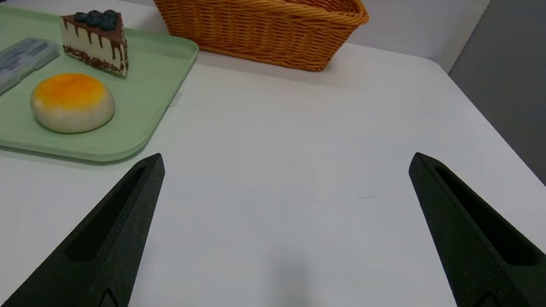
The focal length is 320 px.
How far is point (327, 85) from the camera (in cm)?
42.5
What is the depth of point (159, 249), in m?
0.208
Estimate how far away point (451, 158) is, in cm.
34.4
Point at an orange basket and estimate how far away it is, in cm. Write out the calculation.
Position in the image: (287, 32)
Opposite edges: (171, 34), (350, 34)
Span in the image = 350 - 171 = 179 px
Real span ≈ 23.9 cm
Depth = focal length × real span / span in the image = 320 × 23.9 / 179 = 42.7 cm
